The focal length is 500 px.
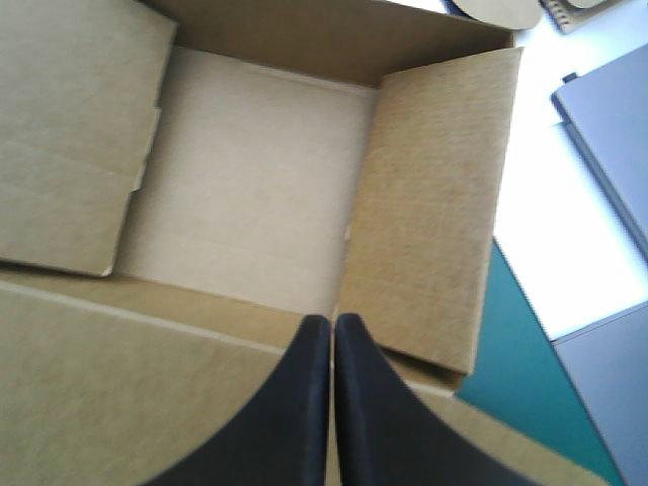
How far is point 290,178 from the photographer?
372mm

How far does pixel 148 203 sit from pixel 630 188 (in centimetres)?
35.1

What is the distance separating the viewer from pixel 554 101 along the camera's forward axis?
0.384 metres

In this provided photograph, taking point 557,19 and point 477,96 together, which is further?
point 557,19

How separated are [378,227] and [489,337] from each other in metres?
0.128

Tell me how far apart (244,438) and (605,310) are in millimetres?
362

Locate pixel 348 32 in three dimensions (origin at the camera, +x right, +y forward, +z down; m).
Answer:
(0.016, 0.311, -0.116)

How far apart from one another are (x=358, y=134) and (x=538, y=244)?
0.507 feet

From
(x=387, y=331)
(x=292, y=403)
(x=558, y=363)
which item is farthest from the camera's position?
(x=558, y=363)

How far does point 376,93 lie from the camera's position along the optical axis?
384 millimetres

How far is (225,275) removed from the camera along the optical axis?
36.1 cm

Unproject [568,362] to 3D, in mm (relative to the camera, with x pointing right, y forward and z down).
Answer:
(171, 352, 100)

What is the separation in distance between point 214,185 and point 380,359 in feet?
0.968

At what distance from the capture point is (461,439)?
0.231 ft

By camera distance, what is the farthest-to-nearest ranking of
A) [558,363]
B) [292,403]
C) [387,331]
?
1. [558,363]
2. [387,331]
3. [292,403]

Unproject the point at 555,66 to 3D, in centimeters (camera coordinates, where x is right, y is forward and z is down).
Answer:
(18.0, 39.0, -11.8)

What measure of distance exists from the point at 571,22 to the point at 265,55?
0.239 meters

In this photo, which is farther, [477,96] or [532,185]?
[532,185]

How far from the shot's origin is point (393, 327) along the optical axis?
0.263 meters

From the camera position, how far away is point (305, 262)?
1.191 ft

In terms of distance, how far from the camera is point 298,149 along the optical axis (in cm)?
37.6

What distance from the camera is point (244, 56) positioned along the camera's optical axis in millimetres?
378
